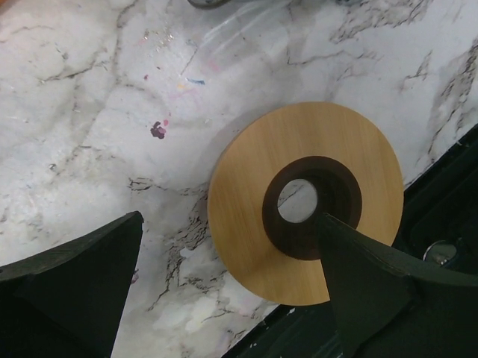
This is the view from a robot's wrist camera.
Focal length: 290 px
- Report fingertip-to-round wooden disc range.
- About 0.07 metres from the round wooden disc.
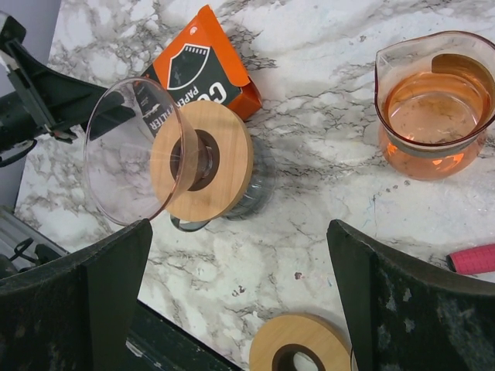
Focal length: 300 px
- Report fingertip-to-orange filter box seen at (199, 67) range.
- About 0.28 metres from the orange filter box.
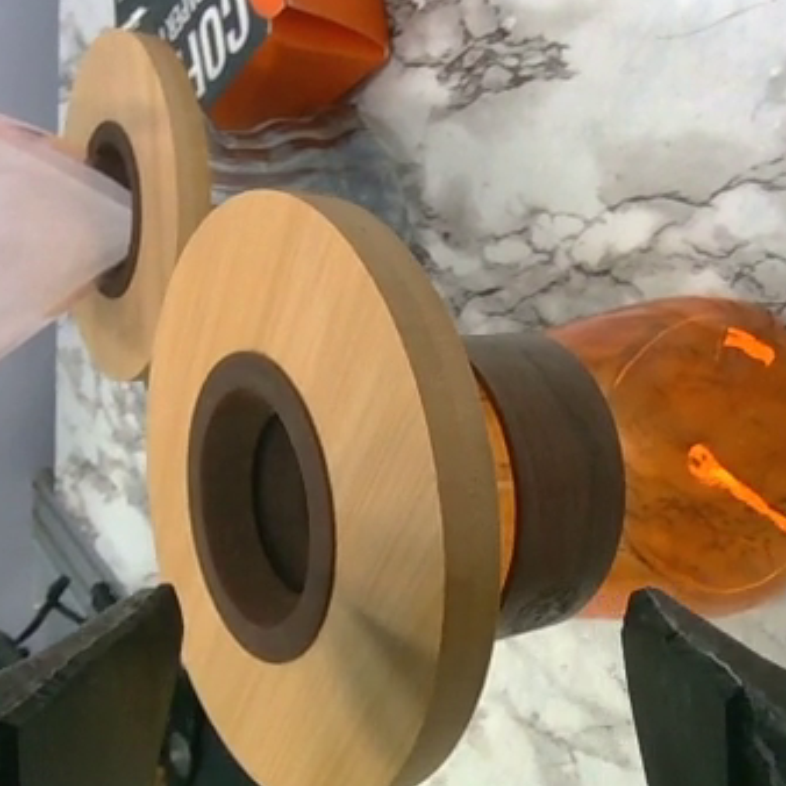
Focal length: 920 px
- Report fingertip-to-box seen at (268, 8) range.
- About 0.27 metres from the box.
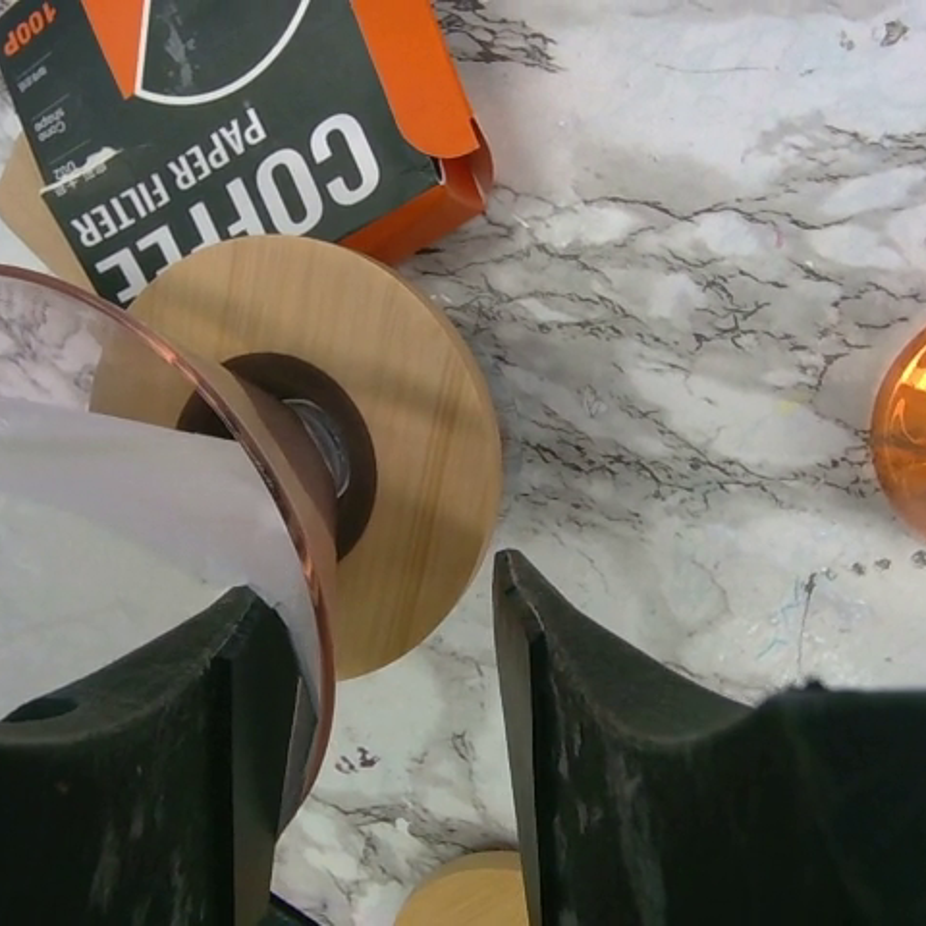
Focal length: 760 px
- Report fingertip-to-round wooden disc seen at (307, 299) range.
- About 0.08 metres from the round wooden disc seen at (307, 299).
